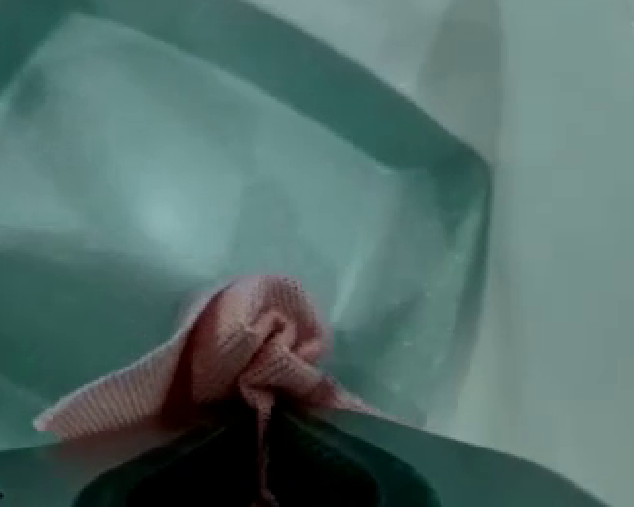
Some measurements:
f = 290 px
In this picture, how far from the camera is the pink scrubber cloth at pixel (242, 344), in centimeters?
It's about 9.6 cm away.
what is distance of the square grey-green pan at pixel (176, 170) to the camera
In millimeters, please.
It's 101 mm away.
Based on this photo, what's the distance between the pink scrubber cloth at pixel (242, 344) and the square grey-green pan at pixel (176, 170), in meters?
Close to 0.069 m.
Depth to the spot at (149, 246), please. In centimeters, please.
It's 9.5 cm away.
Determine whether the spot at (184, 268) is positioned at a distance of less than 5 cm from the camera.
No
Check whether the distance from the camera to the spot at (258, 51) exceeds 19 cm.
No
